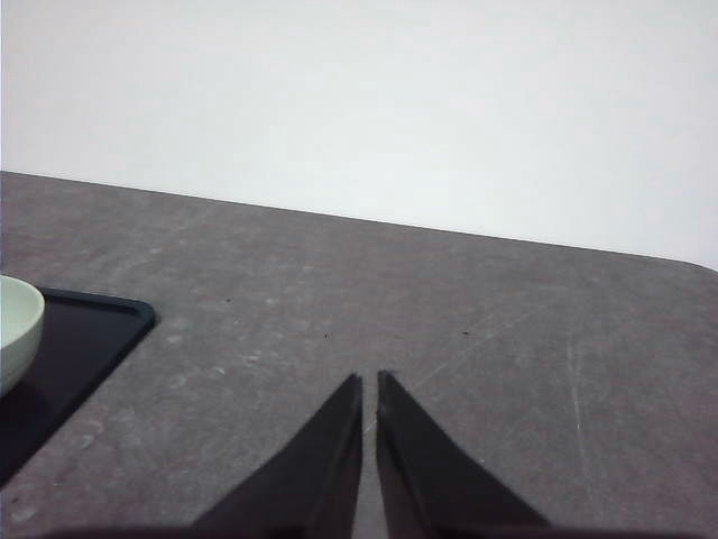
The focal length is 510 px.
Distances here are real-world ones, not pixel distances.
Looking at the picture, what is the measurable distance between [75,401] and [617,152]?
66.8 centimetres

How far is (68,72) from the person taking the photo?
27.67 inches

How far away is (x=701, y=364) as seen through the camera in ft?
1.540

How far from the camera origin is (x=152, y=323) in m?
0.424

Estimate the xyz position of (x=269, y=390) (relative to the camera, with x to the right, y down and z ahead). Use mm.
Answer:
(-71, 88, 366)

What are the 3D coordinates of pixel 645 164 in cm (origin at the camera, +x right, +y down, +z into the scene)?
(36.8, -13.8, 67.8)

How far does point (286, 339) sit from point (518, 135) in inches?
17.22

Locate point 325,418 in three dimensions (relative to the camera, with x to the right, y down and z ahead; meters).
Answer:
(-0.008, 0.029, 0.099)

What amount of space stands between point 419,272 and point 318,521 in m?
0.525

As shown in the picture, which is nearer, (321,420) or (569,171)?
(321,420)

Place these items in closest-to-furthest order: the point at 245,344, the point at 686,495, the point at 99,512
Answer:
the point at 99,512 → the point at 686,495 → the point at 245,344

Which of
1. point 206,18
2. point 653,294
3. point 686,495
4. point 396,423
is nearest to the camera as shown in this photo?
point 396,423

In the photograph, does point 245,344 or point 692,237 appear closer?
point 245,344

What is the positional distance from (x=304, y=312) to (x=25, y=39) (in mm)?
583

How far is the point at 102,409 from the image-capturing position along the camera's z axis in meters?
0.331

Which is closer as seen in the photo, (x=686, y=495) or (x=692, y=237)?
(x=686, y=495)

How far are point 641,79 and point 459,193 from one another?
0.859 ft

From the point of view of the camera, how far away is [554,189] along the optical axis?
0.703 meters

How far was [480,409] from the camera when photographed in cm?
37.4

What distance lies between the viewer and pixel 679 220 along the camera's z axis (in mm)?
703

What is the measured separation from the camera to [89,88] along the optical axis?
0.709 meters

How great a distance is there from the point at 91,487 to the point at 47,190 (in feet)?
1.847

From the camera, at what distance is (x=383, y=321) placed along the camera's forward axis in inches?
18.76
